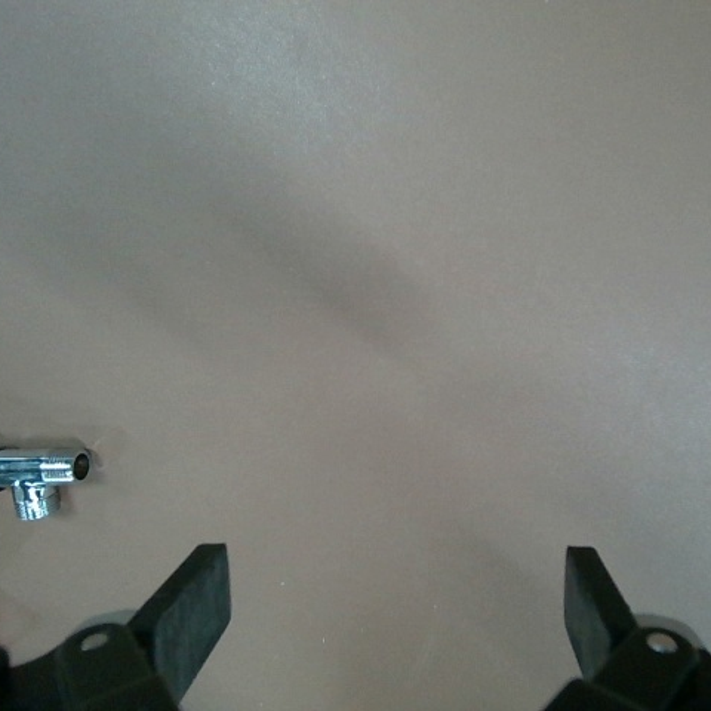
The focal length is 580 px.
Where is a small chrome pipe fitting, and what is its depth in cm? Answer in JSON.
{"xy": [34, 474], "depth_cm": 29.7}
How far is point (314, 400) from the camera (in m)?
0.30
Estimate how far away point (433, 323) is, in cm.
29.2
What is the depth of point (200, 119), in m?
0.28
